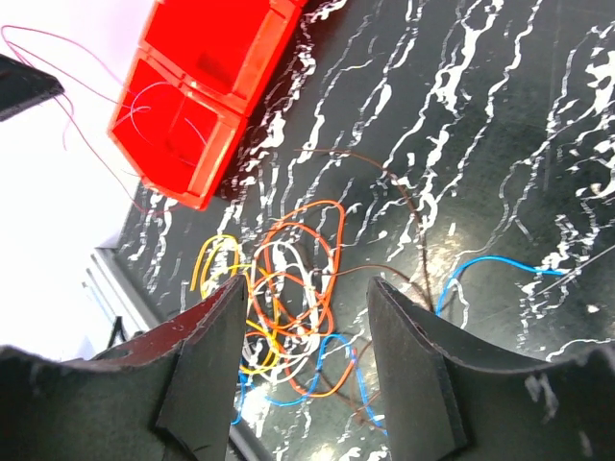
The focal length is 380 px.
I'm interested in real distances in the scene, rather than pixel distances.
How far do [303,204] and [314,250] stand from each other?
0.049 meters

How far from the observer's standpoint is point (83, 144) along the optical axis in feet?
1.861

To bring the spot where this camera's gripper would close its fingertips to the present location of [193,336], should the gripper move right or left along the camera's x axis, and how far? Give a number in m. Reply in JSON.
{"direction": "left", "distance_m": 0.025}

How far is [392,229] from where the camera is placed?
32.2cm

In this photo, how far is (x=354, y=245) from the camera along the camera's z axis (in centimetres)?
34.4

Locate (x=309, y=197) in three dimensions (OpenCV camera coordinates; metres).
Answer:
(-0.001, -0.037, 0.379)

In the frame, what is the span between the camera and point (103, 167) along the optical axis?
1.987 feet

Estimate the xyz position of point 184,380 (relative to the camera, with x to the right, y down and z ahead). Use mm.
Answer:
(-25, 29, 74)

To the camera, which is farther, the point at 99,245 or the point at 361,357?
the point at 99,245

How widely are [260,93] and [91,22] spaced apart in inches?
10.84

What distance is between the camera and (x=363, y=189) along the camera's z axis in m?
0.342

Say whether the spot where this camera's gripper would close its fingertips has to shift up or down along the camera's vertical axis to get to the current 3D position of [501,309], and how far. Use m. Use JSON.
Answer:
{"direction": "down", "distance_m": 0.034}

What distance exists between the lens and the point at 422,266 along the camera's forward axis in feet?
0.998

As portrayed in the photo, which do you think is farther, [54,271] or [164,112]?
[54,271]

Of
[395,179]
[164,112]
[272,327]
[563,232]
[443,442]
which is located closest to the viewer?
[443,442]

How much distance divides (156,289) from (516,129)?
1.583 ft

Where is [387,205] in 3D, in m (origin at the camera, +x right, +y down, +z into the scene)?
(0.066, -0.026, 0.327)

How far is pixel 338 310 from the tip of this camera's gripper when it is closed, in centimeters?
20.8

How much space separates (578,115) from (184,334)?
0.280 m

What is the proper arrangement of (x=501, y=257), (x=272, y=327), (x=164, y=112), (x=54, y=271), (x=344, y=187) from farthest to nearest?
(x=54, y=271), (x=164, y=112), (x=272, y=327), (x=344, y=187), (x=501, y=257)

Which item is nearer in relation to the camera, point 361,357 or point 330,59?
point 361,357

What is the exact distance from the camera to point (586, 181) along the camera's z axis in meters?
0.242

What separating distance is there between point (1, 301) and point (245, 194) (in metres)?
0.484

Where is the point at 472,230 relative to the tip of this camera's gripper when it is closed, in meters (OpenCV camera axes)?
(0.123, -0.023, 0.134)

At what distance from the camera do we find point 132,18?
0.528 metres

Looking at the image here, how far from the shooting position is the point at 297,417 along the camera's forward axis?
0.370m

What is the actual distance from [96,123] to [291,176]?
14.43 inches
